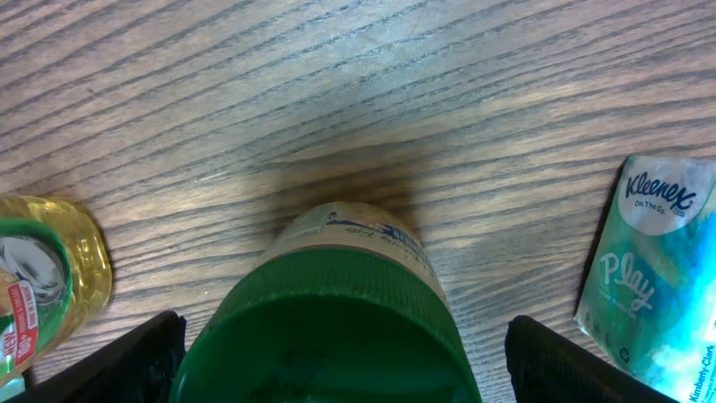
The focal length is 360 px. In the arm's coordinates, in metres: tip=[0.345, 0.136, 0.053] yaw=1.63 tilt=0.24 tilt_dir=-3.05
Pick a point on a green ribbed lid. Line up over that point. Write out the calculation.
Green ribbed lid: pixel (335, 325)
Where the gripper would land: (353, 333)
Offset right in the image ≈ -0.003 m
Offset up in the image ≈ 0.016 m
Image right, in the arm's axes = (cos(yaw), sin(yaw)) = (cos(1.63), sin(1.63)) = (-0.059, 0.998)
Image up, in the arm's axes = (-sin(yaw), cos(yaw)) = (-0.998, -0.059)
Move = offset right · image right + offset up · image up = -0.003 · (-0.059, 0.998) + 0.016 · (-0.998, -0.059) = (-0.016, -0.004) m
Goal = tip + move = (0.345, 0.136) + (-0.016, -0.004) = (0.329, 0.132) m
Distance to move = √((-0.016)² + (-0.004)²) = 0.016 m
Lined up before the move (within 0.02 m)? 0.016 < 0.02, so yes
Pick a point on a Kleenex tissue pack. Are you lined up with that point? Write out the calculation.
Kleenex tissue pack: pixel (642, 274)
Where the gripper would land: (353, 333)
Offset right in the image ≈ 0.096 m
Offset up in the image ≈ 0.005 m
Image right, in the arm's axes = (cos(yaw), sin(yaw)) = (cos(1.63), sin(1.63)) = (-0.059, 0.998)
Image up, in the arm's axes = (-sin(yaw), cos(yaw)) = (-0.998, -0.059)
Move = offset right · image right + offset up · image up = 0.096 · (-0.059, 0.998) + 0.005 · (-0.998, -0.059) = (-0.011, 0.096) m
Goal = tip + move = (0.345, 0.136) + (-0.011, 0.096) = (0.334, 0.232) m
Distance to move = √((-0.011)² + 0.096²) = 0.097 m
Lined up (within 0.02 m)? 0.097 ≥ 0.02, so no
